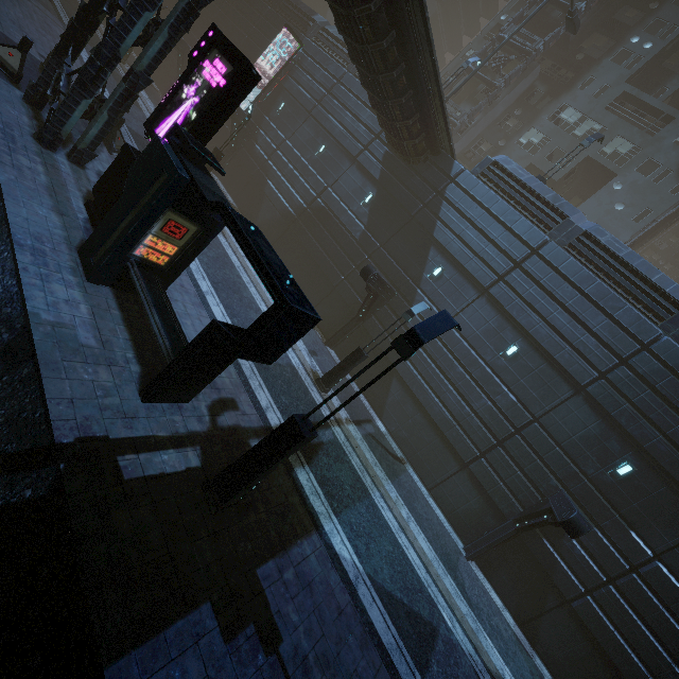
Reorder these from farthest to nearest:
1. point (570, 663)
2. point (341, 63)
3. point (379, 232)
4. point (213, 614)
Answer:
1. point (341, 63)
2. point (379, 232)
3. point (570, 663)
4. point (213, 614)

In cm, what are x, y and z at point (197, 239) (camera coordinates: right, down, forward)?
(-363, -257, 870)

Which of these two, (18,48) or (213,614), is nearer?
(213,614)

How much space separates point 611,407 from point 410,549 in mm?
10037

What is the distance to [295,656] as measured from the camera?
581 centimetres

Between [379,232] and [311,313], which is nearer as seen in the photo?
[311,313]

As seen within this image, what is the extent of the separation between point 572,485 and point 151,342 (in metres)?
16.4

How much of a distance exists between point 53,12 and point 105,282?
88.6ft

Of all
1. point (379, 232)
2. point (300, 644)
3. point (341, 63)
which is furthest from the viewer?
point (341, 63)

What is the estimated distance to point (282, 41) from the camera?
26.5 metres

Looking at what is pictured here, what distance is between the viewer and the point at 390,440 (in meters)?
17.2

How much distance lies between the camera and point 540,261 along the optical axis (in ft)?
52.3

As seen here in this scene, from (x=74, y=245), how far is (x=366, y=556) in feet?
36.2

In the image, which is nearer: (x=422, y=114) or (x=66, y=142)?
(x=66, y=142)

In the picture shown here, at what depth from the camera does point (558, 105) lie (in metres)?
30.5

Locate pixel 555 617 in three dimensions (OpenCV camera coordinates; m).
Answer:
(8.67, 11.19, 13.64)

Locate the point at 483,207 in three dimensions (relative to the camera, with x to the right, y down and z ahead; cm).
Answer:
(748, -688, 1767)

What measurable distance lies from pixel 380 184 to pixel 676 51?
3102 centimetres

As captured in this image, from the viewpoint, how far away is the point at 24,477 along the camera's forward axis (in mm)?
4910

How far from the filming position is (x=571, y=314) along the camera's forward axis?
597 inches

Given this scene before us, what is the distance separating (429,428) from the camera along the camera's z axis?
1698cm

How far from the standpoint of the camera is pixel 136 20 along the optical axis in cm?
929

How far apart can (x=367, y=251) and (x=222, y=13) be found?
29.3 metres
